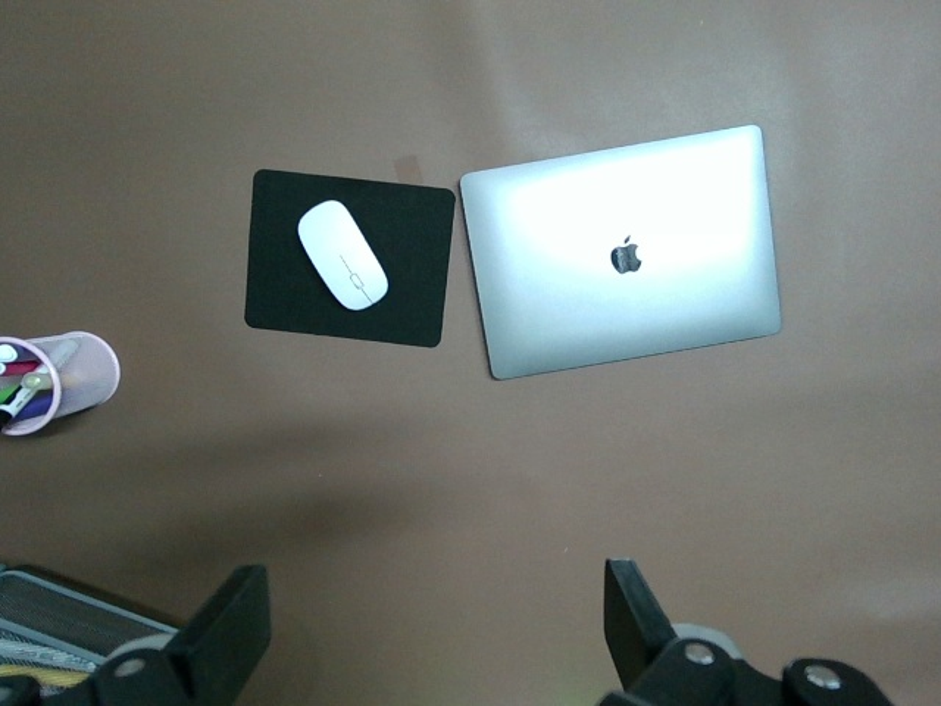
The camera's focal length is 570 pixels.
What's the end-to-end length of the silver-grey laptop at 622,253 (meters)?
0.30 meters.

Is the width of the silver-grey laptop at 622,253 above 0.087 meters? Reply YES or NO.
YES.

Q: distance between the silver-grey laptop at 622,253 and the marker at 8,368 (meters)?
0.58 meters.

So how far away from us is the silver-grey laptop at 622,253 in this picture (meters)?
0.58 meters.

